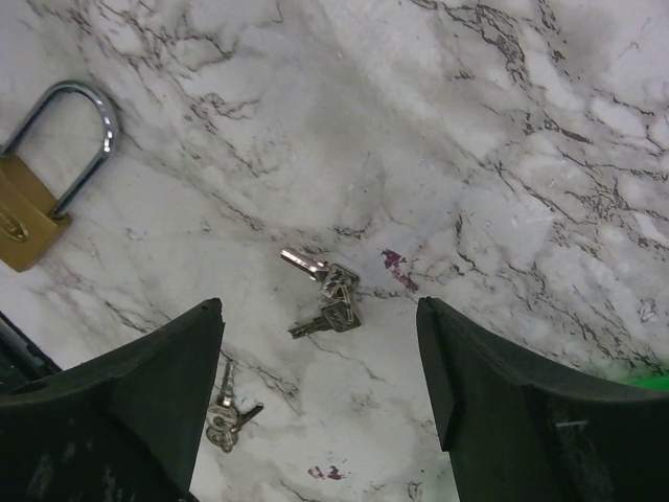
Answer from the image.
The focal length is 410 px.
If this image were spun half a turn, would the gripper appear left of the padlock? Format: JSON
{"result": "yes"}
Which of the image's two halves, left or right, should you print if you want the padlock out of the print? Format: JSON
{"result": "right"}
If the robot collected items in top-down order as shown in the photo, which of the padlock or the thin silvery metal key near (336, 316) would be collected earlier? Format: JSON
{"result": "the padlock"}
